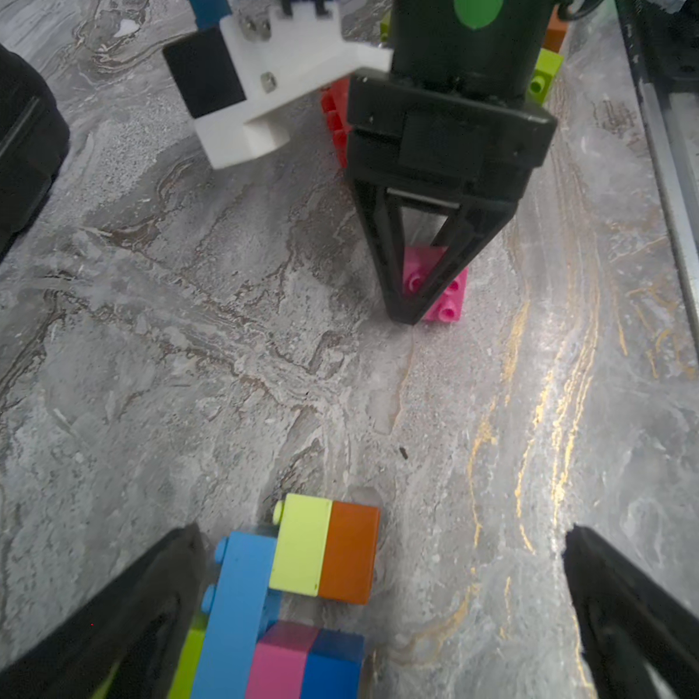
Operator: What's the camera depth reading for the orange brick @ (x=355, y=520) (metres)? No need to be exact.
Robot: 0.16
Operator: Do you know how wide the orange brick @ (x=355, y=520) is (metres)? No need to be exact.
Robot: 0.02
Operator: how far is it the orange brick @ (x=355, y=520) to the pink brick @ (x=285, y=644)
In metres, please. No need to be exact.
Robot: 0.05
